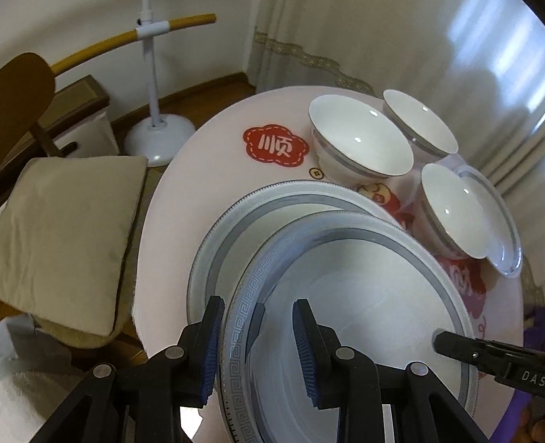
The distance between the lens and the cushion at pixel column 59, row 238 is 43.0 cm.
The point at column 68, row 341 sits 35.7 cm from the camera.
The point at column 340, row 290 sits 16.7 cm from the camera.
